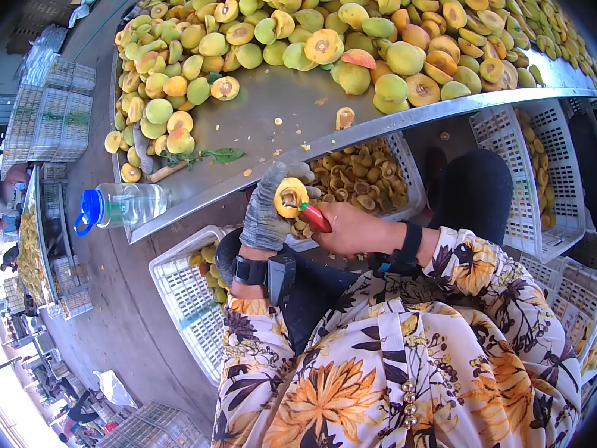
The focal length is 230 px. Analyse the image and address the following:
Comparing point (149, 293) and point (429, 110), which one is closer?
point (429, 110)

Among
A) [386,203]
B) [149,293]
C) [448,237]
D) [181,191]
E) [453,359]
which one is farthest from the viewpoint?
[149,293]

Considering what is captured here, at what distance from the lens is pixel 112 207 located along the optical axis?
39.9 centimetres

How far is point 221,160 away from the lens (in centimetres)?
43.1

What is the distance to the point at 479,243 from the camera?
22.7cm

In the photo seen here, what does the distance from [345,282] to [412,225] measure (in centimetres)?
22.2

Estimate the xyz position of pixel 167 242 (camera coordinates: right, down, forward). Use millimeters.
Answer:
(-646, 89, 1002)

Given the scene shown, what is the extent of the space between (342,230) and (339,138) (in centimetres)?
14.5

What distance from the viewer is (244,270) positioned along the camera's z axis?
302 mm

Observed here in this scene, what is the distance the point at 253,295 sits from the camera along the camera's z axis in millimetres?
309

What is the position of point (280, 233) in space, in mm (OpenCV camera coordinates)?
(-25, 13, 322)

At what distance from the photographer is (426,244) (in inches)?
9.74

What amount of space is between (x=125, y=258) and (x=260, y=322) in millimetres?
1275

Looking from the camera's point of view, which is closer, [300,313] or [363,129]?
[363,129]

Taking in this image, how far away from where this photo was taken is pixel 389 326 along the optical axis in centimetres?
21.9

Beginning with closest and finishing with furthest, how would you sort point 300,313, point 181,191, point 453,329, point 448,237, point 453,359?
point 453,359 → point 453,329 → point 448,237 → point 300,313 → point 181,191

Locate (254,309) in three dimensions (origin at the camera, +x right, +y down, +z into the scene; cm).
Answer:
(-6.2, 12.0, 30.4)

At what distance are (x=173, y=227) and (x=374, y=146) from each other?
909 millimetres

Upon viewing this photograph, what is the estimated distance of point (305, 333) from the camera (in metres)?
0.392

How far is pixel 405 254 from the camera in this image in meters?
0.260

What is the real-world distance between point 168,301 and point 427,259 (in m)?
0.793

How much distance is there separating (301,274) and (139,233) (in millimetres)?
393
